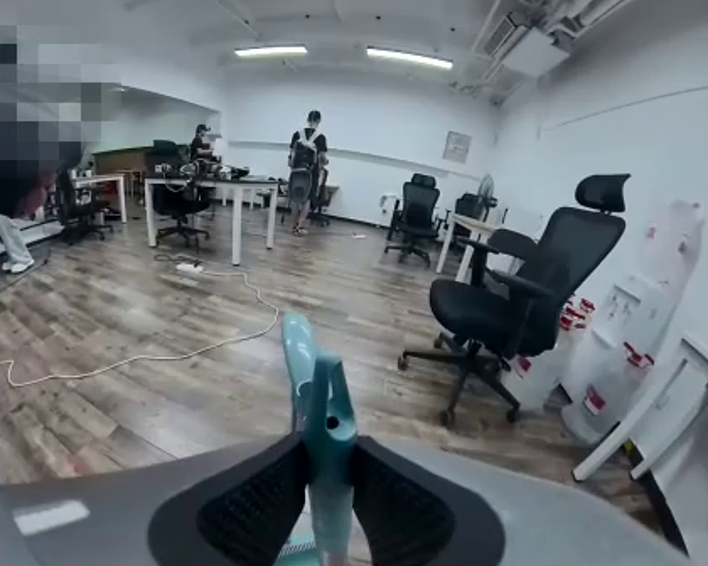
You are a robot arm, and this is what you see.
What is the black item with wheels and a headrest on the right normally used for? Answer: It is normally used for sitting on, such as when working at a desk.
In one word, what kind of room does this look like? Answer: Office
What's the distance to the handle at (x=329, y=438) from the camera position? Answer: Depth: 0.09 meters.
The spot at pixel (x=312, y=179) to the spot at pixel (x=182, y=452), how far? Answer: Around 3.59 meters.
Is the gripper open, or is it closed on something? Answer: The gripper is closed on a teal object.
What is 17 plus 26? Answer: 17 plus 26 is 43.
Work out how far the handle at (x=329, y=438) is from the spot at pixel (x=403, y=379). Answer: I get 1.24 meters.
